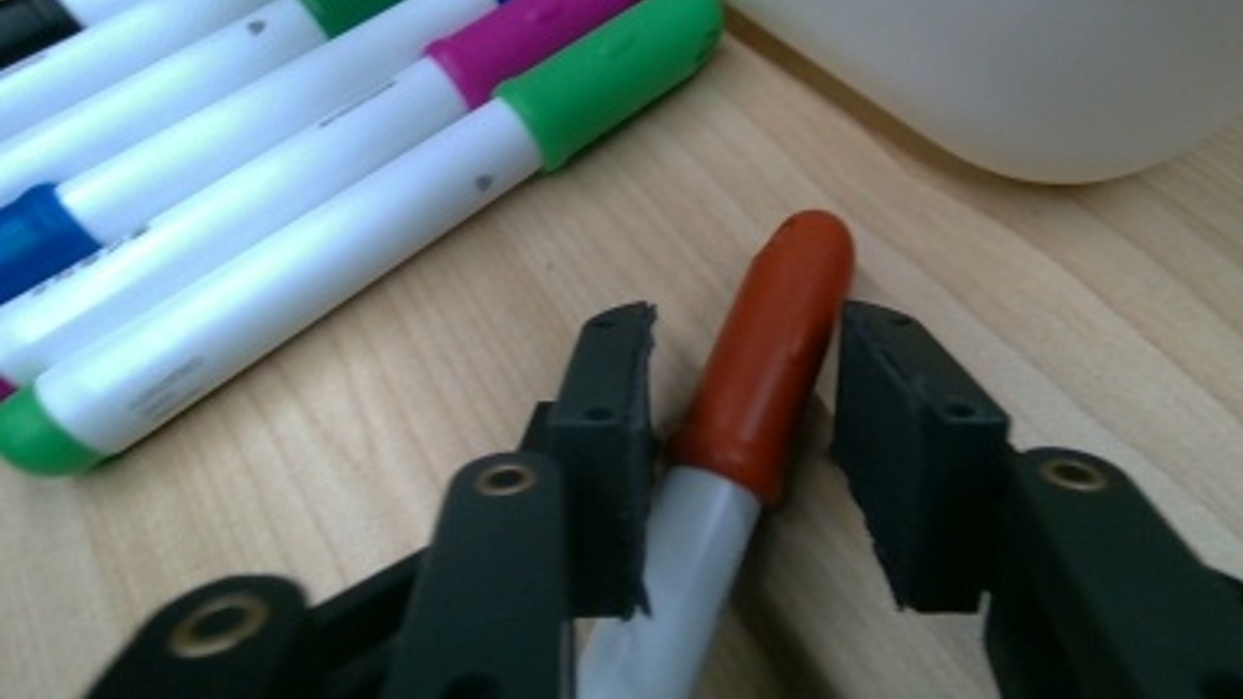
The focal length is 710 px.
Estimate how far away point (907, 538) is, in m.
0.071
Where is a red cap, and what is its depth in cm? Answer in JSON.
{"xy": [729, 441], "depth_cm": 8.4}
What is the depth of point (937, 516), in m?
0.069
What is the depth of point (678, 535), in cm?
8.0
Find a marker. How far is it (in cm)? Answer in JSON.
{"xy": [111, 393], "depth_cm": 10.1}
